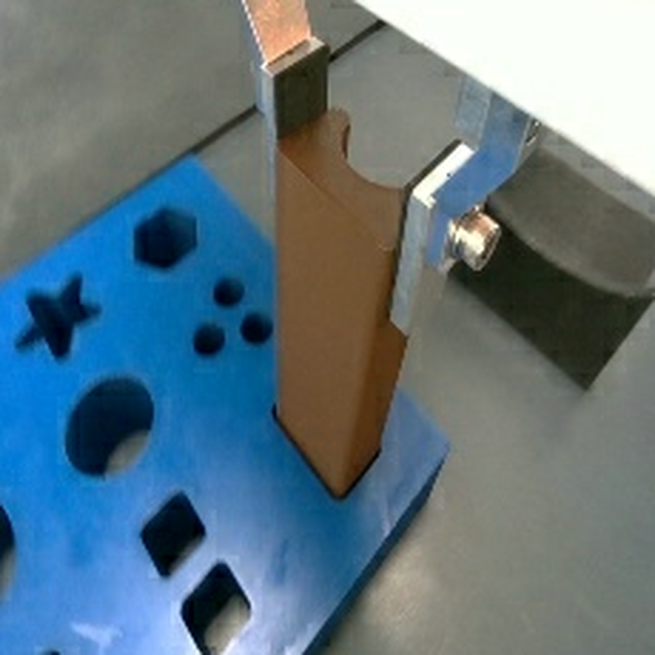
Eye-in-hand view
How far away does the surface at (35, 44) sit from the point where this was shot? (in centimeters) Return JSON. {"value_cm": 31.8}
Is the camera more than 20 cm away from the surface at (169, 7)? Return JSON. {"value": true}
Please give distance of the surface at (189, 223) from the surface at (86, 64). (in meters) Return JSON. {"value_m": 0.145}
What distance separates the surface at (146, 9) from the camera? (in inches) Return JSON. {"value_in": 14.1}
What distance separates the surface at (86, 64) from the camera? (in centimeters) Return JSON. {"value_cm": 33.7}
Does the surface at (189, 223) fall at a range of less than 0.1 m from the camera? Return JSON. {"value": false}
